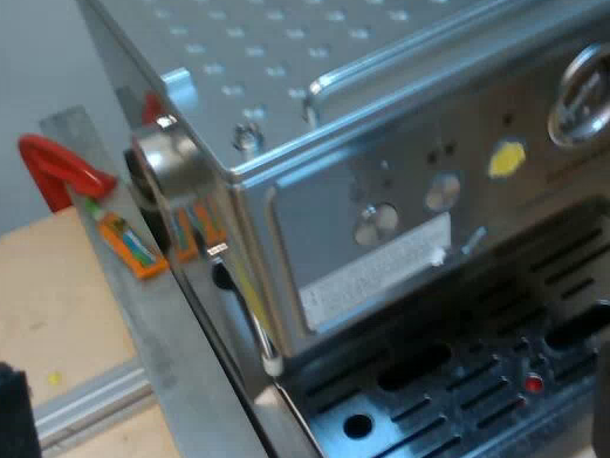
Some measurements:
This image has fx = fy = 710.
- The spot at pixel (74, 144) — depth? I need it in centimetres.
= 70.1
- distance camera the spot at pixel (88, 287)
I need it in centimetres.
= 63.6
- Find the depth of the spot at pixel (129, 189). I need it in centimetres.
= 64.6
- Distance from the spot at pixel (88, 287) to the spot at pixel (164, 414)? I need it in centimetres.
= 19.9
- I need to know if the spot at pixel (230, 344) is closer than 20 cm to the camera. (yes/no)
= no
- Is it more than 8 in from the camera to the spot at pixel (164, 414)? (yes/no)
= yes
